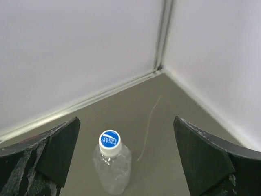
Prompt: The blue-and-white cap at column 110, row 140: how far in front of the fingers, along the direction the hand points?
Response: 1.6 centimeters

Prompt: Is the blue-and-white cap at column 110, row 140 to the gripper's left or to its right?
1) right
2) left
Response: 2

